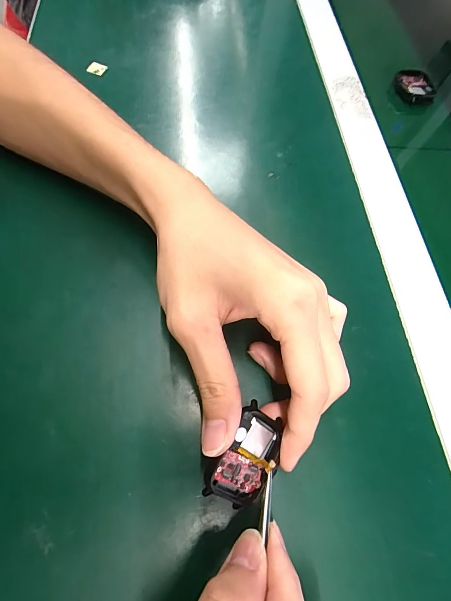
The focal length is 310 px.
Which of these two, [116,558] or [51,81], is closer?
[116,558]

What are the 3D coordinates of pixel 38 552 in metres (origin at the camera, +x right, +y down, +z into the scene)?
(-0.092, 0.124, 0.152)

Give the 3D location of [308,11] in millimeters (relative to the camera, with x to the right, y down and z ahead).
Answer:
(135, -470, 501)

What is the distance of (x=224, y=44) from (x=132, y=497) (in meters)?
0.412

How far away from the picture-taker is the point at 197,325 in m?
0.150

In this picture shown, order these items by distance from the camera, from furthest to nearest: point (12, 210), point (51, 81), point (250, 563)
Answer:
point (12, 210) > point (51, 81) > point (250, 563)

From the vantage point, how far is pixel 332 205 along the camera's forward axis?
258 millimetres

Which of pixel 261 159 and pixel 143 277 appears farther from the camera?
pixel 261 159

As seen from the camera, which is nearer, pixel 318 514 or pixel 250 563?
pixel 250 563

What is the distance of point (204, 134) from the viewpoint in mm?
280

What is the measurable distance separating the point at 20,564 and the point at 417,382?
24.3cm

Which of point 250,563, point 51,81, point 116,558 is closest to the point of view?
point 250,563

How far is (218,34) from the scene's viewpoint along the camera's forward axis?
13.24 inches

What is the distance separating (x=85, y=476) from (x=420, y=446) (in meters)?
0.194

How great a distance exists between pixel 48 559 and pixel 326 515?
0.143 m

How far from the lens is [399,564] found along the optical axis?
163 millimetres

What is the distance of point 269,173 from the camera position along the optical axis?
10.36 inches

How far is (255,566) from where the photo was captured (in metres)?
0.131

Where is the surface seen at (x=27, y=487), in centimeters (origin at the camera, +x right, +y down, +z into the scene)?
(-10.4, 9.8, 16.2)

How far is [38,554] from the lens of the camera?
5.96 inches

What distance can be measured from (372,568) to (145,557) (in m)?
0.119

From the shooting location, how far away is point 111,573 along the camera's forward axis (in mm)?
152

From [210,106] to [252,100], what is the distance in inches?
1.60
